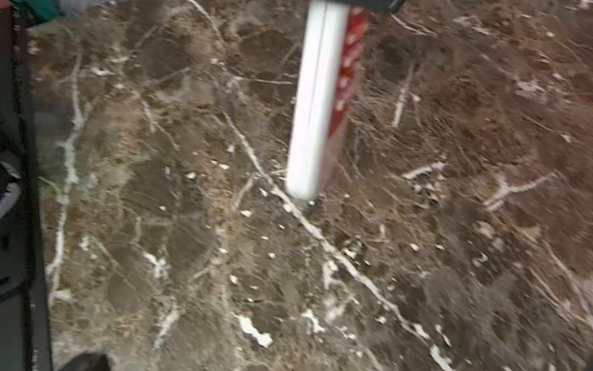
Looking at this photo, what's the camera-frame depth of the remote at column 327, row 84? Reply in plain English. Estimated at 19 cm.
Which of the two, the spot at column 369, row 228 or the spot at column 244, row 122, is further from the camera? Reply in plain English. The spot at column 244, row 122, I'd say.
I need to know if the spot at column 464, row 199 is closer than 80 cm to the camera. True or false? True
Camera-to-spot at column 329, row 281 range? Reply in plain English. It's 38 cm away.
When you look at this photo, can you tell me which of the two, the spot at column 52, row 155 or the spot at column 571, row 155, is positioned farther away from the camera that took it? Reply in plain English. The more distant is the spot at column 52, row 155.
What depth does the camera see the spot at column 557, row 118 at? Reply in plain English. It's roughly 42 cm from the lens.
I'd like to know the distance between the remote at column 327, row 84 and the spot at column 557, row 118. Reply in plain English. Around 33 cm, point to point.
